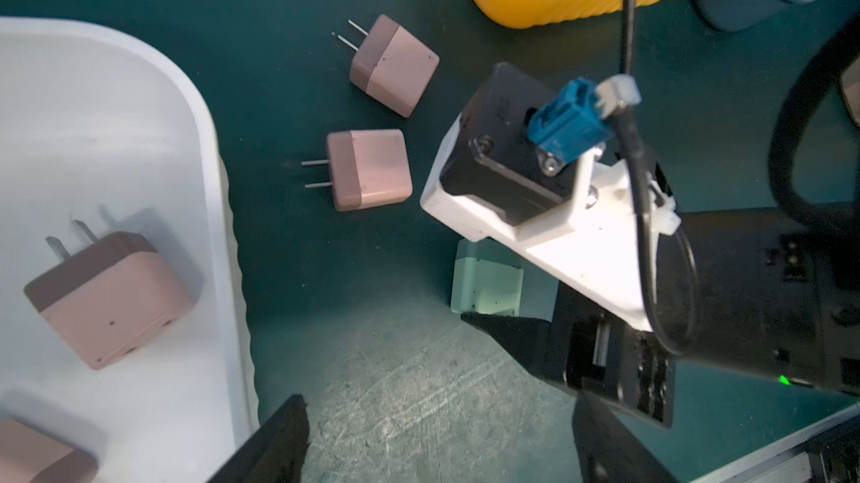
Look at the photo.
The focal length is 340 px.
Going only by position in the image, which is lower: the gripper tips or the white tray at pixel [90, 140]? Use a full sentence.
The gripper tips are lower in the image.
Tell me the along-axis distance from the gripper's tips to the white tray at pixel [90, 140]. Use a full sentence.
The gripper's remaining advance to be level with the white tray at pixel [90, 140] is 104mm.
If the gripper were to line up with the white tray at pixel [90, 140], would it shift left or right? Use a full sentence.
To reach the white tray at pixel [90, 140], the hand has to go left.
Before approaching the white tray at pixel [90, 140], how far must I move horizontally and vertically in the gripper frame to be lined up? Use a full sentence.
The sideways and vertical offset from the gripper's axis to the white tray at pixel [90, 140] is 178mm left and 35mm up.
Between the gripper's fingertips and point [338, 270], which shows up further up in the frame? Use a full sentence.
Point [338, 270] is further up in the frame.
